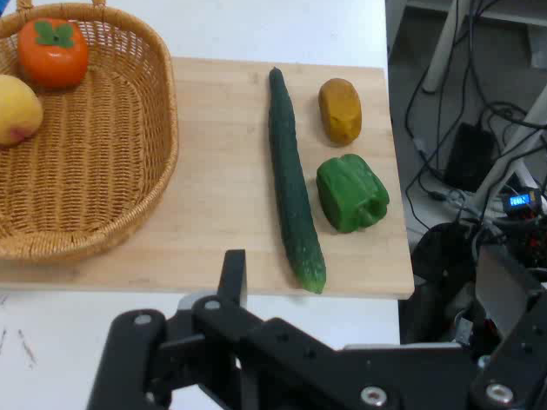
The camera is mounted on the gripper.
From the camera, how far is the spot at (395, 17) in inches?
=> 59.7 in
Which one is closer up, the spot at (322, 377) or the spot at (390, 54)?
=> the spot at (322, 377)
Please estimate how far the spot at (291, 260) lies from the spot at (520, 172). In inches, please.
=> 32.4 in
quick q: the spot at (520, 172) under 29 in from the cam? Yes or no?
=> no
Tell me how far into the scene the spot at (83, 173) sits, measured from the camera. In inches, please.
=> 25.0 in
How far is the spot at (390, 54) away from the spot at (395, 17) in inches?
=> 6.6 in
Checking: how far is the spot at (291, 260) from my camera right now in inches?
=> 22.7 in
